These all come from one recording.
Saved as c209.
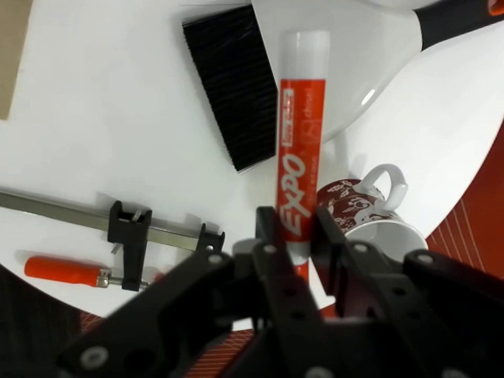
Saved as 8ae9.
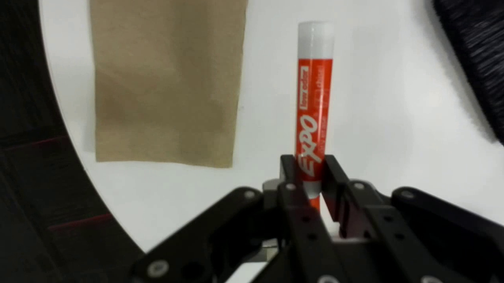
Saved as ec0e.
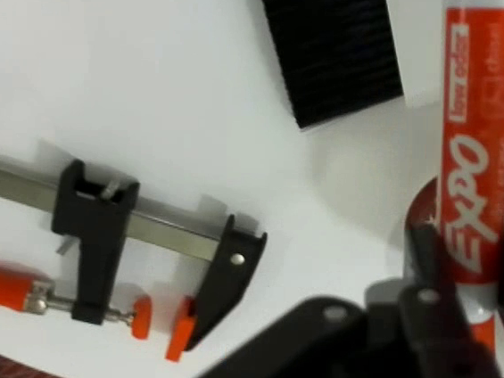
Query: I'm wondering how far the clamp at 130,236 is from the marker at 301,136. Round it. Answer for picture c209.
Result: Around 30 cm, point to point.
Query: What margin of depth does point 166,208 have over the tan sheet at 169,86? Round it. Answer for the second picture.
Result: Point 166,208 is farther by 4 cm.
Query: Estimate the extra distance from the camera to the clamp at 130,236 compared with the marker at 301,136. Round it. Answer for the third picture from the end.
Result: by 25 cm
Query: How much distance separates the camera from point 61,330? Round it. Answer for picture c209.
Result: Estimated at 135 cm.
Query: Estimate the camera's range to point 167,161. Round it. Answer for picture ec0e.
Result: Roughly 40 cm from the viewpoint.
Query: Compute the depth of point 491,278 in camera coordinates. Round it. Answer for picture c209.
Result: 12 cm or so.
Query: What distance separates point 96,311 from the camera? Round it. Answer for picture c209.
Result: I'd say 46 cm.
